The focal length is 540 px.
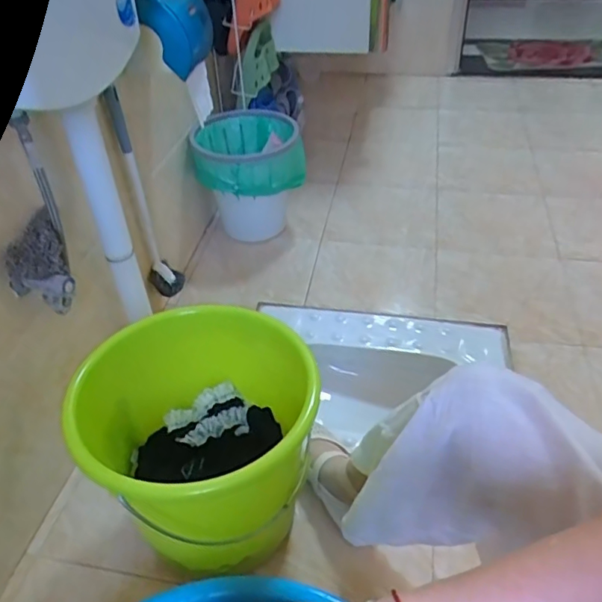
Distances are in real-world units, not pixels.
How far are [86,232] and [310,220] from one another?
2.274 ft

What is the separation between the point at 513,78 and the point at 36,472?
2.24 m

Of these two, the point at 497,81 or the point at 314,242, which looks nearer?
the point at 314,242

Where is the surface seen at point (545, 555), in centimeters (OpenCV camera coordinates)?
(14.5, 15.1, 32.1)

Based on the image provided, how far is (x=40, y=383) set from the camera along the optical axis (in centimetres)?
83.0

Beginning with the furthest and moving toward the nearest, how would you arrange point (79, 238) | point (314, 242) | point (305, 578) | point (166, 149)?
point (314, 242) → point (166, 149) → point (79, 238) → point (305, 578)

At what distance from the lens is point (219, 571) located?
760mm

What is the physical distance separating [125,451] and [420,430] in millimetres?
487

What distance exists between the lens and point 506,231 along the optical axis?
1422 mm

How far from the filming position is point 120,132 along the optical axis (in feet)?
3.13

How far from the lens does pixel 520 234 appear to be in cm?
141.4

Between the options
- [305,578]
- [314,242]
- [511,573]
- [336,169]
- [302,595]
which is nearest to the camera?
[511,573]

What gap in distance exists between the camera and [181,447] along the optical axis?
2.717ft

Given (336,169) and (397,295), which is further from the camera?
(336,169)

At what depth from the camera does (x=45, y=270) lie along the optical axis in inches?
29.25

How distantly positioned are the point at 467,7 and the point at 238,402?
2031 millimetres

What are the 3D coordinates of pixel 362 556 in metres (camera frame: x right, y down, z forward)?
(0.093, 0.384, 0.815)

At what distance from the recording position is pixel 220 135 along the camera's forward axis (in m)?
1.35

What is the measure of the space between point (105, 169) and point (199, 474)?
1.600ft

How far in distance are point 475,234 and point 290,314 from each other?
54.8 centimetres

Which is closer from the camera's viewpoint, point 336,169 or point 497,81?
point 336,169

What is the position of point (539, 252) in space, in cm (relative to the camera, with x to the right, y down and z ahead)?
(59.2, -12.1, 134.6)

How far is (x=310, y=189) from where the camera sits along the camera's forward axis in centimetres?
153.3
